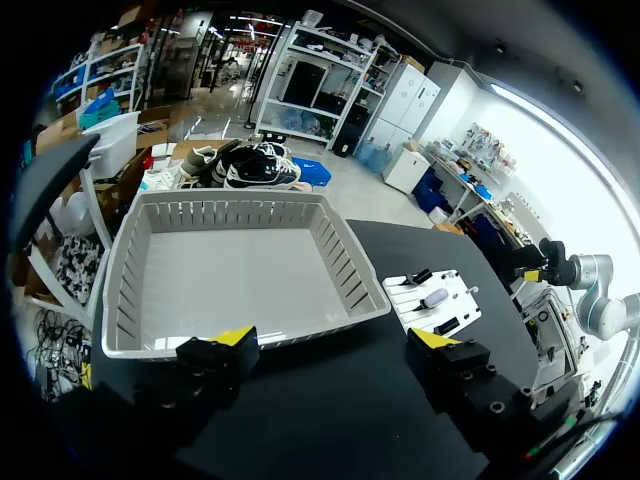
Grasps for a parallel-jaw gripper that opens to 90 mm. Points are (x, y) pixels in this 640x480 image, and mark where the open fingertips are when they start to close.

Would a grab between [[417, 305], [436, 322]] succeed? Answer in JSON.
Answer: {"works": false, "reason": "slips"}

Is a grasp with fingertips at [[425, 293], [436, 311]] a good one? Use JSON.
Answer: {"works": true}

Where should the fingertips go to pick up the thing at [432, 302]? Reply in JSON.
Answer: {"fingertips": [[425, 292], [436, 311]]}

